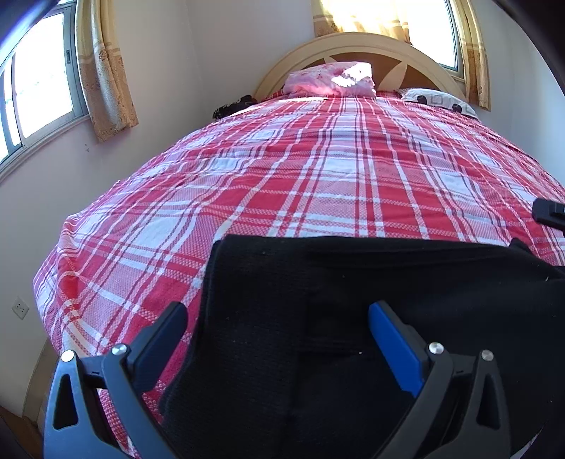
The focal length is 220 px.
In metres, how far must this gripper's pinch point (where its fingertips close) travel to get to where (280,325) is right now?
0.037

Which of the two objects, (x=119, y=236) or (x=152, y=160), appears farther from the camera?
(x=152, y=160)

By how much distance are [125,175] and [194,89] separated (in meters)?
1.024

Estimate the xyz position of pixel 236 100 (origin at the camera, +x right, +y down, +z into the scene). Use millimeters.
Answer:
(-356, -1251, 1608)

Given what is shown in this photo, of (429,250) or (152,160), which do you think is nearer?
(429,250)

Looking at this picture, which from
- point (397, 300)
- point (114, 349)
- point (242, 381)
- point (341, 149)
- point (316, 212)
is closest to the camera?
point (114, 349)

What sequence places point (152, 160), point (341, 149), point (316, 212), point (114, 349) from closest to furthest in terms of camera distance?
1. point (114, 349)
2. point (316, 212)
3. point (341, 149)
4. point (152, 160)

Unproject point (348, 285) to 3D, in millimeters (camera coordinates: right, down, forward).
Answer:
(38, 23, 108)

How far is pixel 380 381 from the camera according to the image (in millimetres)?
76

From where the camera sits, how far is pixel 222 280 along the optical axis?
10.9 cm

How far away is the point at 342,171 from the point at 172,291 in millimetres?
224

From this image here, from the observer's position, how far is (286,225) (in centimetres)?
17.7

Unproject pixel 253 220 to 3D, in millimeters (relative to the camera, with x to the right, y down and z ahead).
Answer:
(-19, -18, 186)

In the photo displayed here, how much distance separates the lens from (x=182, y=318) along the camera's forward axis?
100 millimetres

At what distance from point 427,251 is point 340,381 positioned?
0.089 m

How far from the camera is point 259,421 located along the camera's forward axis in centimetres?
6.6

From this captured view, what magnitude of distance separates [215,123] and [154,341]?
2.605ft

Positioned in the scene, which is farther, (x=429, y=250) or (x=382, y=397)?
(x=429, y=250)

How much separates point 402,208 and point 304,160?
0.154 m

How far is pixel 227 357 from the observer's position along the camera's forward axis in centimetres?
8.6

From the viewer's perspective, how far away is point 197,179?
0.275 m

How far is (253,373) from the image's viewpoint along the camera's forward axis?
0.081 metres

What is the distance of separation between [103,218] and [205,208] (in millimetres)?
188

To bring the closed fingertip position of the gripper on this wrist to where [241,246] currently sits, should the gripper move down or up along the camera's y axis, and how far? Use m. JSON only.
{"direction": "up", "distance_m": 0.032}

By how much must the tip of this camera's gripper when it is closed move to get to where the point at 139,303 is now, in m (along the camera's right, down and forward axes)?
(-0.105, 0.013, 0.008)

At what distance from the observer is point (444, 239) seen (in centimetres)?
14.0

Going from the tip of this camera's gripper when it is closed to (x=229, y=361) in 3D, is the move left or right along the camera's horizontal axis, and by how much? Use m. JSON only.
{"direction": "left", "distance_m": 0.021}
